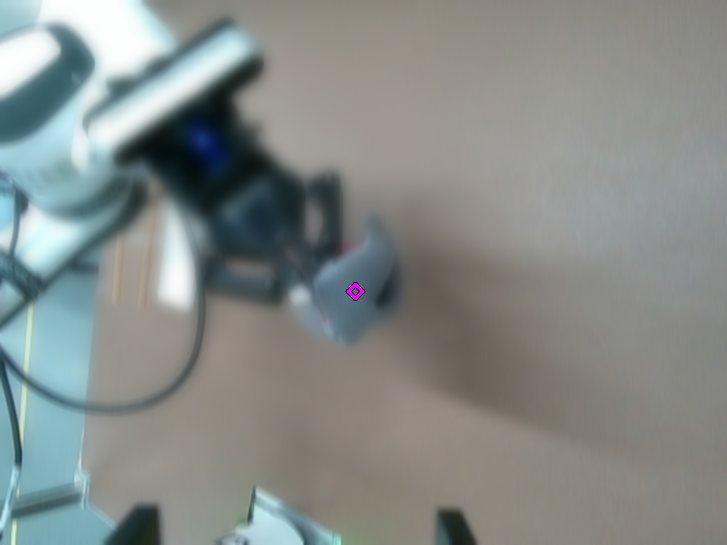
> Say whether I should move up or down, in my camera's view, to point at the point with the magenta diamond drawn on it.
For the jaws to point directly at the point with the magenta diamond drawn on it, the camera frame direction is up.
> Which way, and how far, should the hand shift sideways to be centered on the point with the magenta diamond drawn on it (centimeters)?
Measured sideways from the fingers, the position of the point with the magenta diamond drawn on it is 2.6 cm to the right.
